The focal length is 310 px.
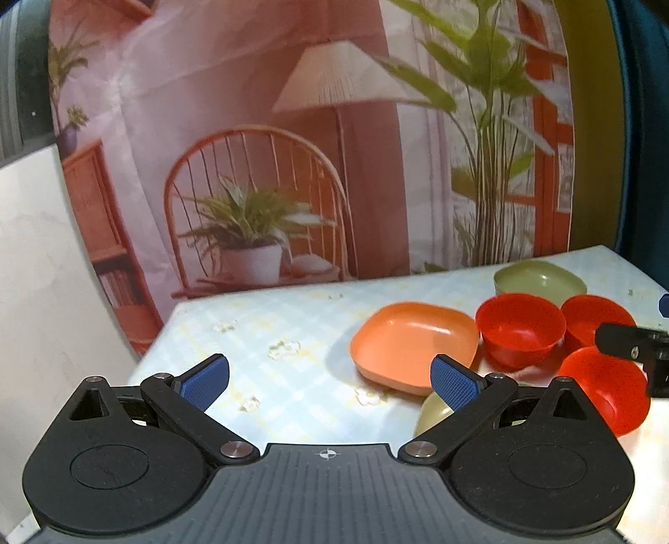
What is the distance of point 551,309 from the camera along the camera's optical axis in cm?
31.6

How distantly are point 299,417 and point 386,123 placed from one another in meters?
0.466

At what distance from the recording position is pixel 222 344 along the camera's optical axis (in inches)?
17.77

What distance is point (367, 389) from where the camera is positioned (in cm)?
33.4

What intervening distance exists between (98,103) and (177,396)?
0.736 metres

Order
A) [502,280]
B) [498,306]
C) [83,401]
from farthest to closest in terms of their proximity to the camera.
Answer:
[502,280] → [498,306] → [83,401]

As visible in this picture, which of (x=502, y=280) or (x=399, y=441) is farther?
(x=502, y=280)

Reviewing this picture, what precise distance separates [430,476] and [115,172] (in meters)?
0.757

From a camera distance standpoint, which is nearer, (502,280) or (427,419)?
(427,419)

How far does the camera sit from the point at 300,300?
533 millimetres

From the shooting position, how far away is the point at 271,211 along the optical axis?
1.906ft

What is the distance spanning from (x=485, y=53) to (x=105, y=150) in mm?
790

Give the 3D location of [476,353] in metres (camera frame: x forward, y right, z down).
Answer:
(0.327, 0.171, 0.082)

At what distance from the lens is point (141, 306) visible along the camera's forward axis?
73.9cm

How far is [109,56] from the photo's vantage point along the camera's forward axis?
0.405m

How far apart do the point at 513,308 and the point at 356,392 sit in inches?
8.93

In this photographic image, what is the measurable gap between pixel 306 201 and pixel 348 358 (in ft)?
1.025

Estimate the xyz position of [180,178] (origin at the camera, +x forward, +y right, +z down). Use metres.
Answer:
(0.557, -0.293, -0.207)

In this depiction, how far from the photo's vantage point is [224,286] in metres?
0.679

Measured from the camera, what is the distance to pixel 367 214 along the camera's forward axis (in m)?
0.575

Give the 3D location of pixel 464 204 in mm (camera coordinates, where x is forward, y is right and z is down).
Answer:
(540, 259, -148)

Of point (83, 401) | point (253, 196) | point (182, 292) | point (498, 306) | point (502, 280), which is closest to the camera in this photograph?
point (83, 401)

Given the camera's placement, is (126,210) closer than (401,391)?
No
